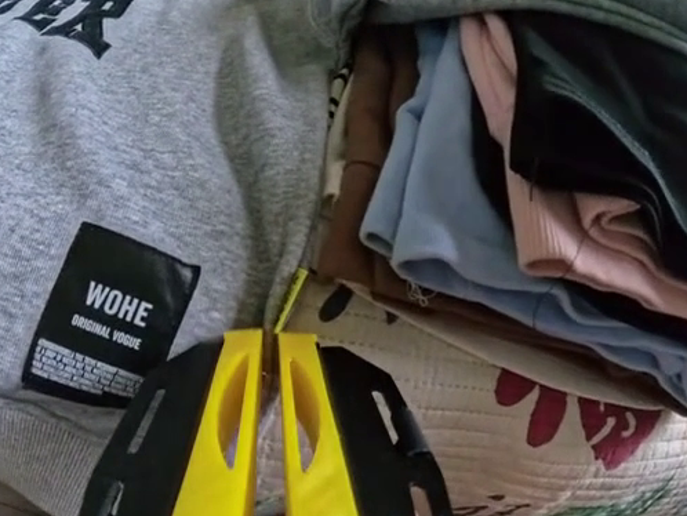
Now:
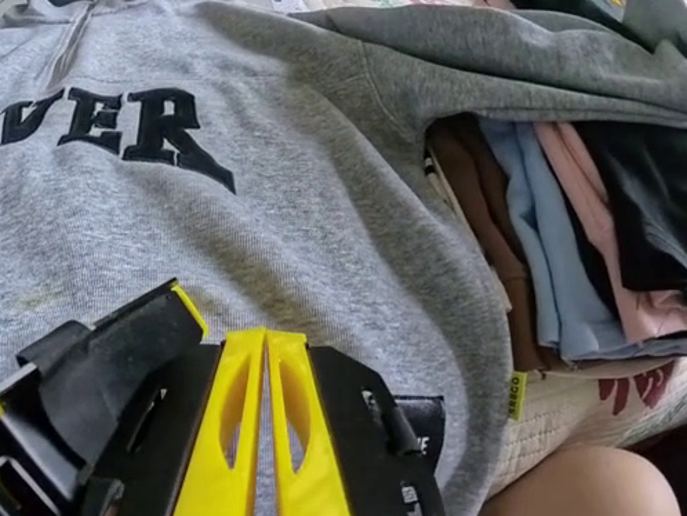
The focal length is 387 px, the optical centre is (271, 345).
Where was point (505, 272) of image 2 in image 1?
[354, 156]
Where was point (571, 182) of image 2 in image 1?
[479, 68]
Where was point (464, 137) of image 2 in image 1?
[392, 50]
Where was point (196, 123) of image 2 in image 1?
[120, 16]
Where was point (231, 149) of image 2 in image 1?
[127, 33]
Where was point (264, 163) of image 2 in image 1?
[147, 44]
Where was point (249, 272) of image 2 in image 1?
[49, 103]
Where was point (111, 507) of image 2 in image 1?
on the gripper
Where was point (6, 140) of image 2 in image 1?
out of view
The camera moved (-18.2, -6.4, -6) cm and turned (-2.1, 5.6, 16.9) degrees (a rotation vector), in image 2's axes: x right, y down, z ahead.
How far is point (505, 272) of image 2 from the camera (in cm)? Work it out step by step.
Match in image 1: (354, 156)
Lens distortion: too large to triangulate
Estimated depth: about 25.8 cm
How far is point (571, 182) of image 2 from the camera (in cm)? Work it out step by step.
Match in image 1: (479, 68)
Lens distortion: too large to triangulate
Estimated depth: about 23.4 cm
